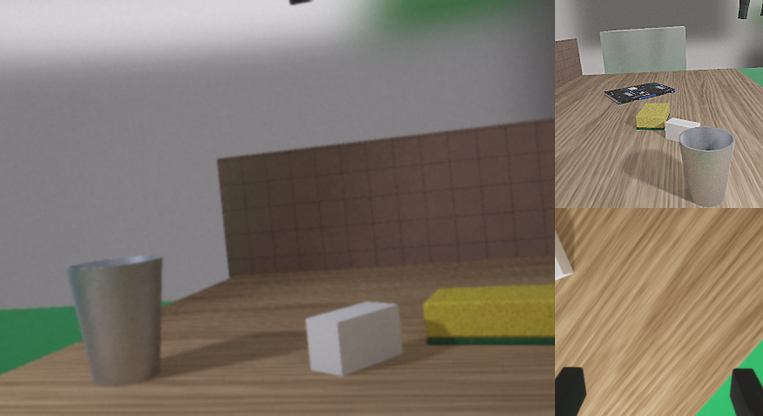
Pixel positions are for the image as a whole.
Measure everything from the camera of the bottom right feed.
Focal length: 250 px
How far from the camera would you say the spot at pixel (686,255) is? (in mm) Around 360 millimetres
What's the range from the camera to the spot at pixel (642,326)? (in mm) Around 380 millimetres
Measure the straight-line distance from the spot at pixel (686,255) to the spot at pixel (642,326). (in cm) Around 12.2 centimetres
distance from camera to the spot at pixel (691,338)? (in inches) Around 15.1 inches
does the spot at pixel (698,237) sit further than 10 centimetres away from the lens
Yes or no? Yes
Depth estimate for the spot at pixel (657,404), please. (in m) Around 0.406 metres
